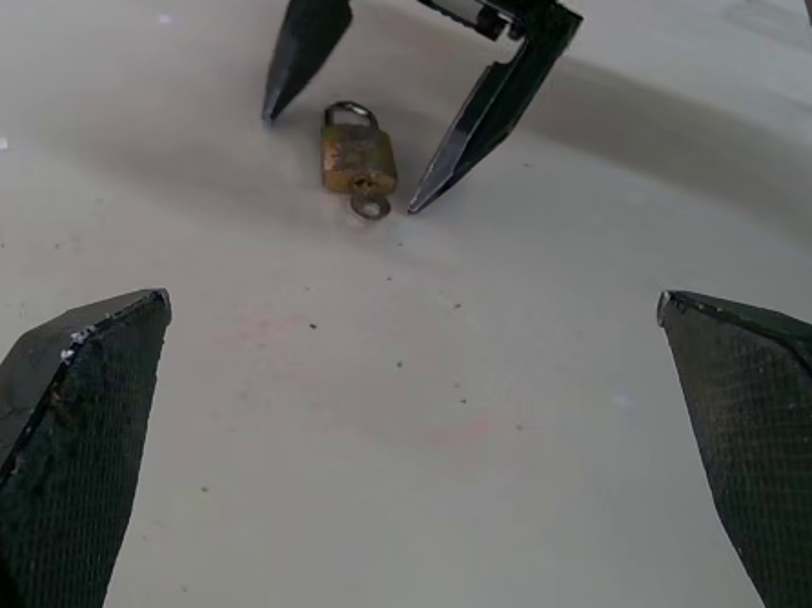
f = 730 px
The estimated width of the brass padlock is 0.9 inches.
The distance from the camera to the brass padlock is 8.9 inches.
